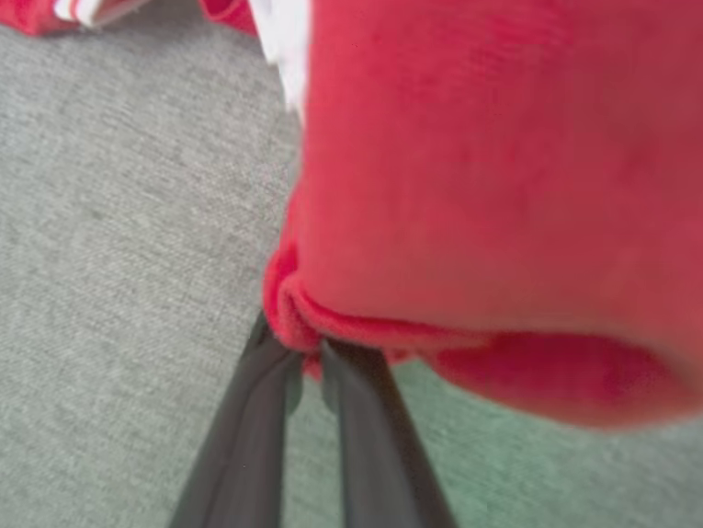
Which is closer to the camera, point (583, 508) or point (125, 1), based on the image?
point (125, 1)

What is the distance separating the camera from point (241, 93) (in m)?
0.095

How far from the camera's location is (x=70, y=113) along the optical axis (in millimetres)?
94

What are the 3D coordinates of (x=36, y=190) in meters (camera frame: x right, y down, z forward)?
(-0.072, -0.017, 0.095)

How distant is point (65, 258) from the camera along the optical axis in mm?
96

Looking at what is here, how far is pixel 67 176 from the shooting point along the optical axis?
0.311ft

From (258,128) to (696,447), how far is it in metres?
0.120

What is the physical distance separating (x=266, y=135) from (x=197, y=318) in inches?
1.71

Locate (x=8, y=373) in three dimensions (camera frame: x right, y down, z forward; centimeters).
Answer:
(-8.2, 2.6, 9.9)

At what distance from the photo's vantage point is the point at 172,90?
94mm

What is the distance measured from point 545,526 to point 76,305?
0.387 feet

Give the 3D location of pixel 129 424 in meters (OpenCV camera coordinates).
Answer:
(-0.052, 0.037, 0.100)

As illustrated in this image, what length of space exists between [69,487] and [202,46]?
10.8 centimetres

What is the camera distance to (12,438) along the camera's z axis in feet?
0.329

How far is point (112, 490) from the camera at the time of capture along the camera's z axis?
4.01 inches

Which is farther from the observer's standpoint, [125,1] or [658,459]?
[658,459]

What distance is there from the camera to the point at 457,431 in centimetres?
10.3

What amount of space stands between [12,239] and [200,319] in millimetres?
48

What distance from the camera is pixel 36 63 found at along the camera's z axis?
9.3cm
